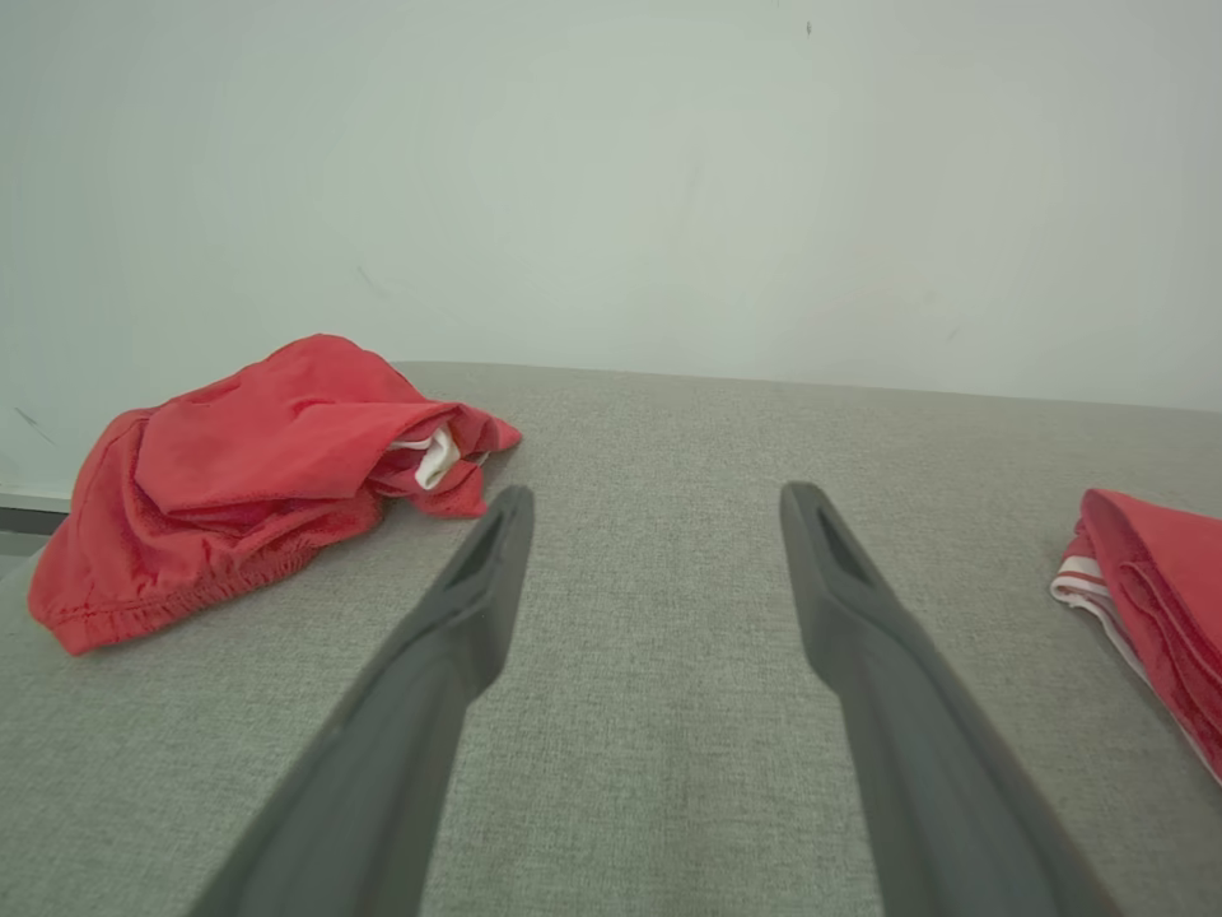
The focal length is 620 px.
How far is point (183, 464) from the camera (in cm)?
25.8
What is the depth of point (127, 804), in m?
0.184
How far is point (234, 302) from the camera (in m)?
0.630
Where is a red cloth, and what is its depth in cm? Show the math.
Pixel: (238, 475)
Edge pixels: (45, 551), (456, 403)
Size in the image = √((456 - 45)² + (551 - 403)²) = 437 px
True size ≈ 18.2 cm
Distance from the camera = focal length · true size / size in the image = 620 · 18.2 / 437 = 25.8 cm
